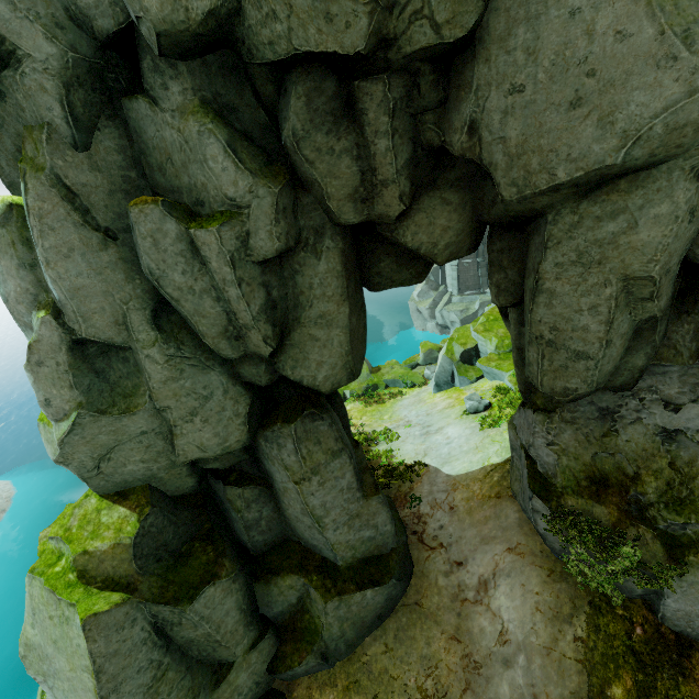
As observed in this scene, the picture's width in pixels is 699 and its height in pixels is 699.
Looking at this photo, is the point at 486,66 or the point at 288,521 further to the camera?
the point at 288,521

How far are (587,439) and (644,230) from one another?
4.93m

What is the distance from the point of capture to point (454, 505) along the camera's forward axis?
12.4 m

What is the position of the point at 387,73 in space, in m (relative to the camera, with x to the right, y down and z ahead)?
(0.55, -3.96, 5.05)

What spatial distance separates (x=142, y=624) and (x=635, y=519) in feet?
35.8

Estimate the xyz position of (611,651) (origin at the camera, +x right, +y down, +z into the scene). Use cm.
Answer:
(572, 658, 764)

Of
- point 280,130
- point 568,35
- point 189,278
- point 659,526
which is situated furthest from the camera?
point 659,526

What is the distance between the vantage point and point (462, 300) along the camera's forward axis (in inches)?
1839

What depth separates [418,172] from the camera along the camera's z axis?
6.16 metres

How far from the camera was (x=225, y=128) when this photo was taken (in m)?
5.74

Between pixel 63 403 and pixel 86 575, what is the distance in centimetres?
398

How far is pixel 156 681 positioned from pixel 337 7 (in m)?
13.2

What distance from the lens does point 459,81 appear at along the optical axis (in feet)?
17.4

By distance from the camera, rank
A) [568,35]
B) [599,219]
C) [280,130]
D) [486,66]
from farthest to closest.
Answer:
1. [280,130]
2. [599,219]
3. [486,66]
4. [568,35]

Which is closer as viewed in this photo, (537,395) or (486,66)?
(486,66)

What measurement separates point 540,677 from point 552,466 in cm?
498

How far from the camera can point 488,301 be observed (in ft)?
144

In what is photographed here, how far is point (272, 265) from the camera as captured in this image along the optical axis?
6.89m

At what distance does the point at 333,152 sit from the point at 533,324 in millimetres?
4885

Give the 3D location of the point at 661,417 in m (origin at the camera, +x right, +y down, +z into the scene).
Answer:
(6.46, 1.41, 7.27)

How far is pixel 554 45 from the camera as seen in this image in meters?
4.21

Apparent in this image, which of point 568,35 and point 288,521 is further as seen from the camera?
point 288,521

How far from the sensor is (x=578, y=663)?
7.95 m
